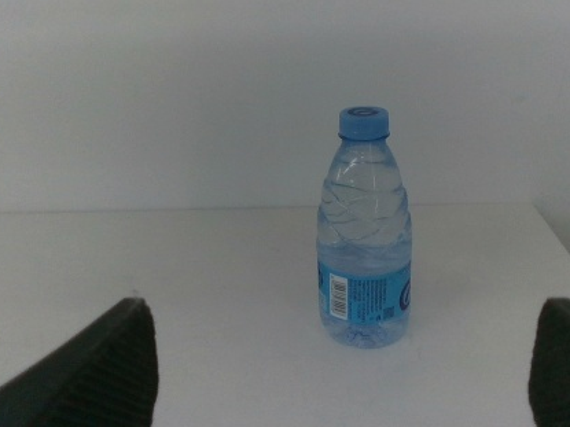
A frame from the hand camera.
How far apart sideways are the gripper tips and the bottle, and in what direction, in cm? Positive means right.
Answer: 2.7
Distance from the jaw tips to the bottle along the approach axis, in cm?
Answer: 26.1
